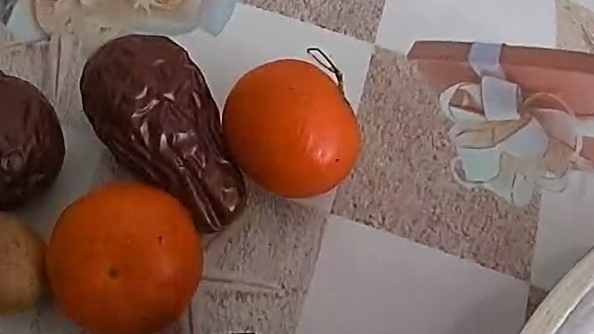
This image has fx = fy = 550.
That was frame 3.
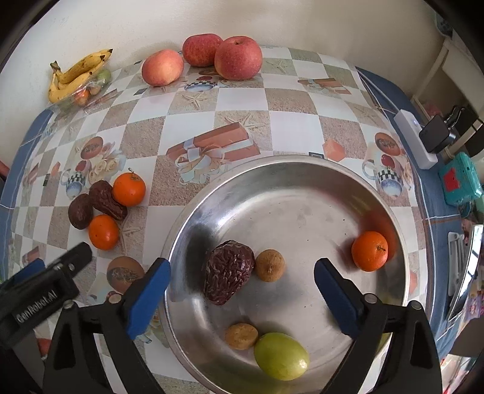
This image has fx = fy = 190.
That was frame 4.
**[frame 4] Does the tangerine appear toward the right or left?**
right

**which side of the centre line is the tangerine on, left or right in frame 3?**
left

